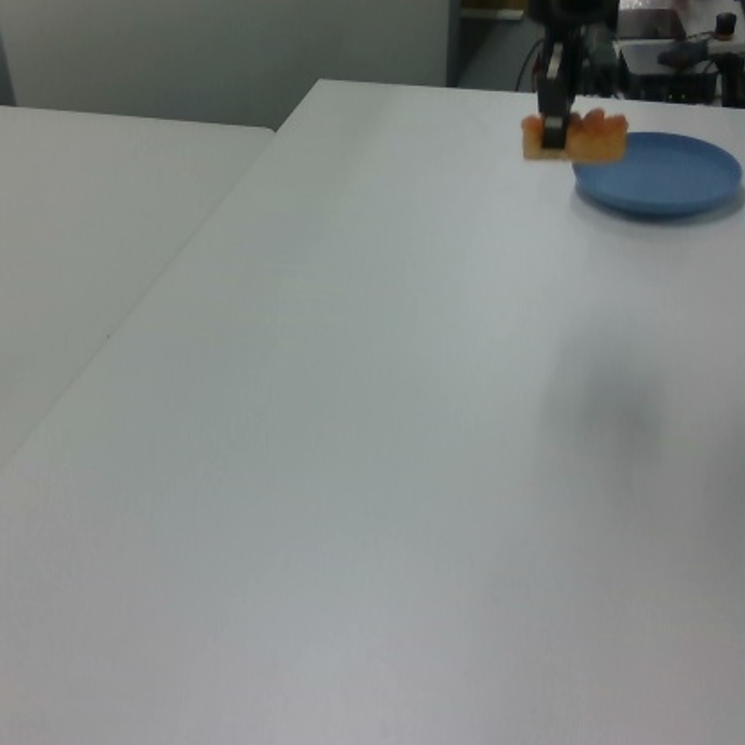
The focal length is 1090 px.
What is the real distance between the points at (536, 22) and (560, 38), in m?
0.03
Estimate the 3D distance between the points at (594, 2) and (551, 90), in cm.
8.6
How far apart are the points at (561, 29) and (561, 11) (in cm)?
1.7
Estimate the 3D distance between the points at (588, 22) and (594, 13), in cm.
0.9
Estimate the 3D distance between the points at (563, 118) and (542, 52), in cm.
7.3
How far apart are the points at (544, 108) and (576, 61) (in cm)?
5.2
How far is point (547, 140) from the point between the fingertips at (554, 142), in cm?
2.1
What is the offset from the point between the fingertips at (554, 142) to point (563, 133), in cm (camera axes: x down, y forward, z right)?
-0.5, -2.1, 0.3
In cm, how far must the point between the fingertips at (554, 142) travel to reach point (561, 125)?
2.7
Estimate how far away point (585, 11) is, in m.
1.02
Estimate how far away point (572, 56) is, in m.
1.05
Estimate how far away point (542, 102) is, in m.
1.06
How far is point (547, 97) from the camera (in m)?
1.05
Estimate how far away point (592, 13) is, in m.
1.02
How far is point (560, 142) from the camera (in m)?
1.11
